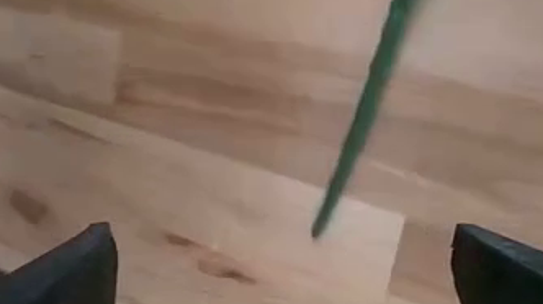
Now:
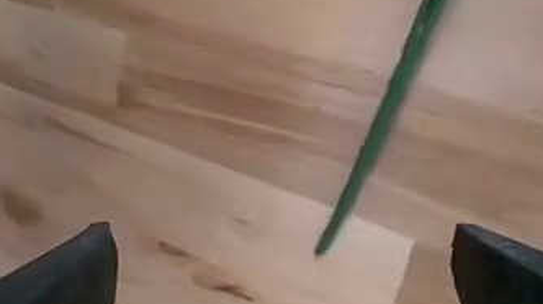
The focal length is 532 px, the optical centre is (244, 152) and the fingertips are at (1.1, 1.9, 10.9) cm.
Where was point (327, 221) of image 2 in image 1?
[322, 203]
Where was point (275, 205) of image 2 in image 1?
[271, 190]
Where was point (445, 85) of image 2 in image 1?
[426, 65]
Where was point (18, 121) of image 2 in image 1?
[23, 124]
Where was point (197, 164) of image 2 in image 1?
[194, 155]
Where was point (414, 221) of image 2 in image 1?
[404, 198]
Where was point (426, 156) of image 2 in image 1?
[411, 134]
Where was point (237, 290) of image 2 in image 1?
[241, 274]
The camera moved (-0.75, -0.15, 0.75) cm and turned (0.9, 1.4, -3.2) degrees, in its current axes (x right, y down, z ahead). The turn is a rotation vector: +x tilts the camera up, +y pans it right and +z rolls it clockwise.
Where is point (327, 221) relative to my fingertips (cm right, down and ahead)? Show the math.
Same point in image 1: (322, 203)
Lens distortion: small
With the camera's turn undone = (322, 203) rotated by (-0.9, -1.4, 3.2) degrees = (306, 215)
Disparity in x = 306 − 327 = -21 px
Pixels from centre = 306 − 244 = 62 px
Depth = (focal length × move right − pixels from centre × move ahead) / disparity = (532 × (-0.75) − 62 × 0.75) / (-21) = (-399 − 46.5) / (-21) = -445.5 / (-21) = 21.2 cm
Right of the camera = (x − centre x) × depth / focal length = (327 − 244) × 21.2 / 532 = 3.3 cm
Down from the camera = (y − centre y) × depth / focal length = (221 − 152) × 21.2 / 532 = 2.7 cm
From the fingertips = (right, down, depth) − fingertips = (3.3, 2.7, 21.2) − (1.1, 1.9, 10.9) = (2.2, 0.8, 10.3) cm
Between the fingers? no
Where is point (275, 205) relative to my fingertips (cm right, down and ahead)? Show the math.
Same point in image 1: (271, 190)
Lens distortion: small
With the camera's turn undone = (271, 190) rotated by (-0.9, -1.4, 3.2) degrees = (256, 199)
Disparity in x = 256 − 275 = -19 px
Pixels from centre = 256 − 244 = 12 px
Depth = (focal length × move right − pixels from centre × move ahead) / disparity = (532 × (-0.75) − 12 × 0.75) / (-19) = (-399 − 9) / (-19) = -408 / (-19) = 21.5 cm
Right of the camera = (x − centre x) × depth / focal length = (275 − 244) × 21.5 / 532 = 1.3 cm
Down from the camera = (y − centre y) × depth / focal length = (205 − 152) × 21.5 / 532 = 2.1 cm
From the fingertips = (right, down, depth) − fingertips = (1.3, 2.1, 21.5) − (1.1, 1.9, 10.9) = (0.2, 0.2, 10.6) cm
Between the fingers? no
